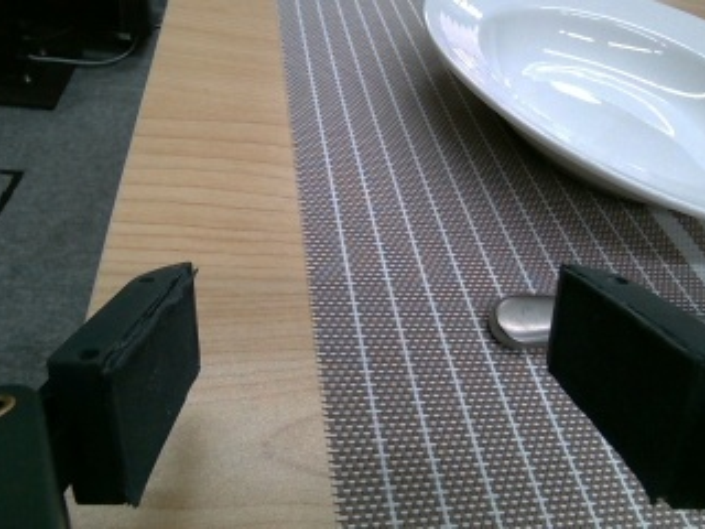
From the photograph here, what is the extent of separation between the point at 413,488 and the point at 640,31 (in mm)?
285

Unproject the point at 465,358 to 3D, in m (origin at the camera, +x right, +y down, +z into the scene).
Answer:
(0.033, 0.028, 0.142)

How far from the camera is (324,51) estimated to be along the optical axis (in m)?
0.248

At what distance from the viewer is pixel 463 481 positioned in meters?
0.118

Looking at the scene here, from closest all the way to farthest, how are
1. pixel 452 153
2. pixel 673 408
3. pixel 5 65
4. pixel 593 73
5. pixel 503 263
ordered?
pixel 673 408, pixel 503 263, pixel 452 153, pixel 593 73, pixel 5 65

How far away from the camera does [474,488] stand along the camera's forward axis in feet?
0.387

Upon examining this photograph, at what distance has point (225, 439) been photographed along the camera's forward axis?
4.46 inches

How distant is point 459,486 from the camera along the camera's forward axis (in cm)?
11.7

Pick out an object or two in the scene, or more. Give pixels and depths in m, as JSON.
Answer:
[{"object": "striped placemat", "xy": [395, 276], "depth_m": 0.157}]

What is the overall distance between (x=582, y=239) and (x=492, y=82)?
2.80 inches

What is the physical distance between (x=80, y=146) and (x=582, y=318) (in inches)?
51.49

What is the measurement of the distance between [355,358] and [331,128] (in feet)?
0.361

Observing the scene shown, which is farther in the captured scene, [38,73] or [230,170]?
[38,73]

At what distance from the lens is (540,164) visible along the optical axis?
218 mm

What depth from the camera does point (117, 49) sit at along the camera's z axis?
56.18 inches

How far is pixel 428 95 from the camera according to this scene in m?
0.238

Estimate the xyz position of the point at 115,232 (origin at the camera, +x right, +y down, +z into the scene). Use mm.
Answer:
(-74, -10, 146)
